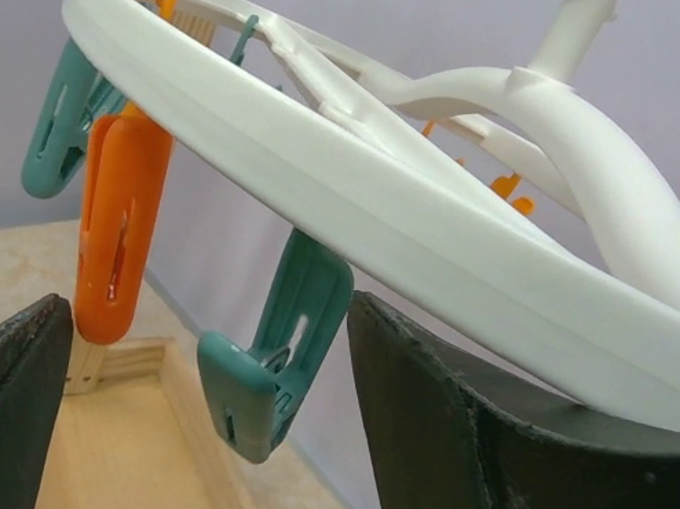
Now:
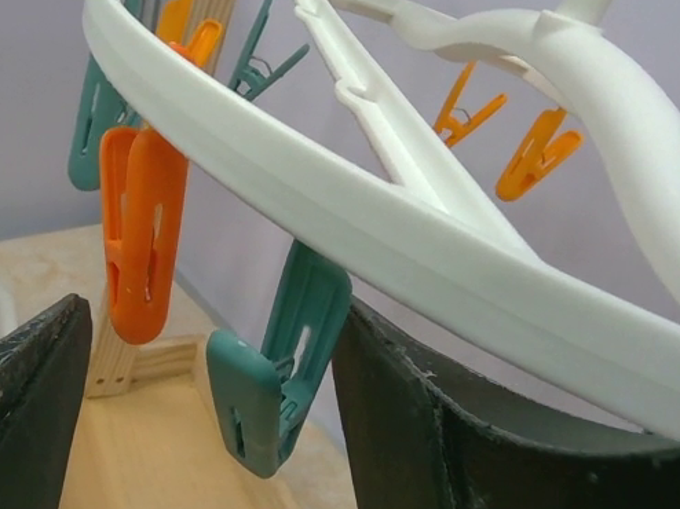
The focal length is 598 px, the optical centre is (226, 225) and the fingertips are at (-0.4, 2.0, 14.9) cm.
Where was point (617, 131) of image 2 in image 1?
[592, 172]
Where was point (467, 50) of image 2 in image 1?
[433, 105]
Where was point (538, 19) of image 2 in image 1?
[510, 75]
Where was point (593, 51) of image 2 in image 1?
[566, 103]
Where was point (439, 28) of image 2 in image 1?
[408, 84]
